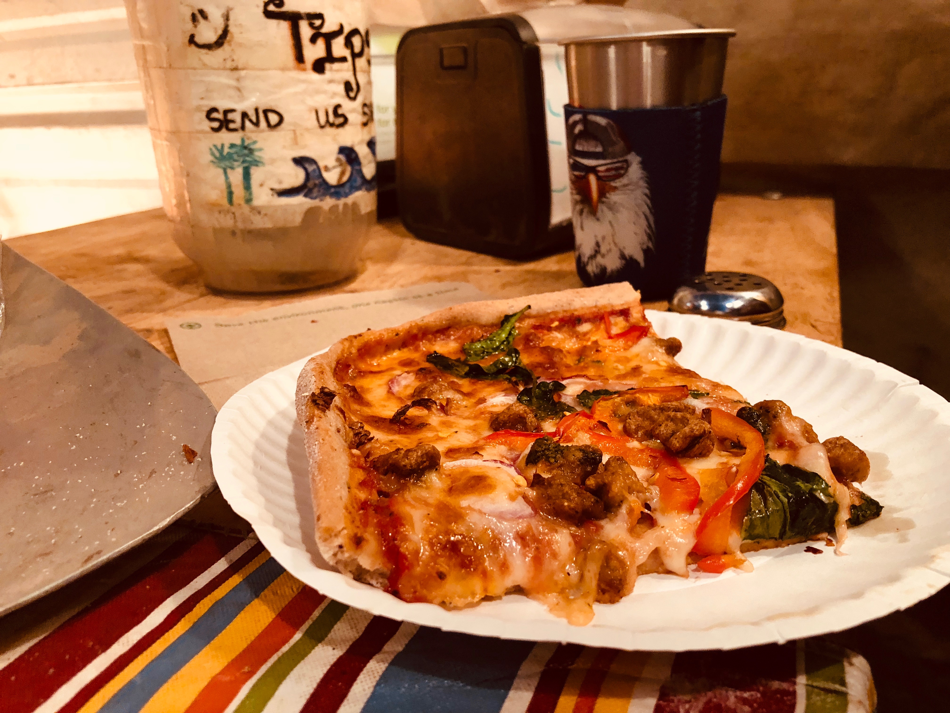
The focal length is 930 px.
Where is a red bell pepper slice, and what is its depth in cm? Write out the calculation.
Location: (738, 487)
Endpoints: (714, 553), (744, 422)
Apparent size = √((744 - 714)² + (553 - 422)²) = 134 px
True size ≈ 4.3 cm
Distance from the camera = focal length · true size / apparent size = 930 · 4.3 / 134 = 29.8 cm
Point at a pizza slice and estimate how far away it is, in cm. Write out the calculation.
Location: (553, 459)
Endpoints: (306, 440), (862, 478)
Apparent size = √((862 - 306)² + (478 - 440)²) = 557 px
True size ≈ 18.7 cm
Distance from the camera = focal length · true size / apparent size = 930 · 18.7 / 557 = 31.2 cm
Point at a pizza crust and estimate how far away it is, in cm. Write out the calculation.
Location: (336, 428)
Endpoints: (311, 491), (627, 282)
Apparent size = √((627 - 311)² + (491 - 282)²) = 379 px
True size ≈ 13.2 cm
Distance from the camera = focal length · true size / apparent size = 930 · 13.2 / 379 = 32.4 cm
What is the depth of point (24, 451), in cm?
32.0
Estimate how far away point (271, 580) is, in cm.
29.0
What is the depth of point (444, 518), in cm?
28.8
